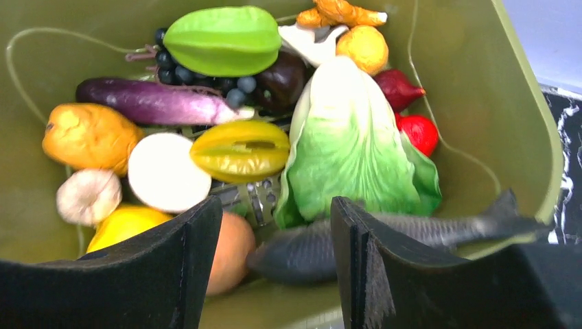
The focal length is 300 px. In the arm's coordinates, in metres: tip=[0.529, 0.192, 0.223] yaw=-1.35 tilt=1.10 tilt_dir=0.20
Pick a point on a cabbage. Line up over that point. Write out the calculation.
Cabbage: at (356, 160)
Where the gripper would land: (273, 215)
Gap right in the picture ≈ 0.067 m
Gap up in the picture ≈ 0.042 m
Picture right, in the arm's axes = (cos(yaw), sin(yaw)) = (cos(-1.35), sin(-1.35)) = (0.219, -0.976)
Picture up, in the arm's axes = (-sin(yaw), cos(yaw)) = (0.976, 0.219)
Move = gap right × picture right + gap up × picture up = 0.067 × (0.219, -0.976) + 0.042 × (0.976, 0.219) = (0.056, -0.056) m
New position = tip + move = (0.529, 0.192) + (0.056, -0.056) = (0.585, 0.136) m
Length of the move = √(0.056² + (-0.056)²) = 0.079 m
Lined up before moving (within 0.02 m)? 0.079 ≥ 0.02, so no
